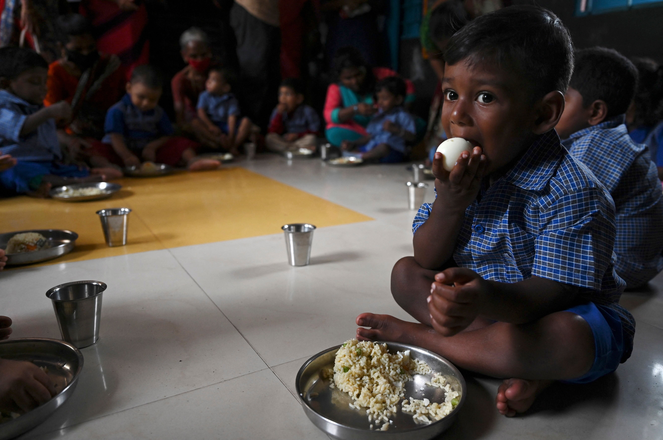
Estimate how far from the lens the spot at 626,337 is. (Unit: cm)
102.8
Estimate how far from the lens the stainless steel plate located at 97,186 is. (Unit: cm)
211.4
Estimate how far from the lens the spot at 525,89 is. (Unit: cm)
98.2
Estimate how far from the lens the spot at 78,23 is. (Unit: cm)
266.2
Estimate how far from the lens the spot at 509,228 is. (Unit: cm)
102.3
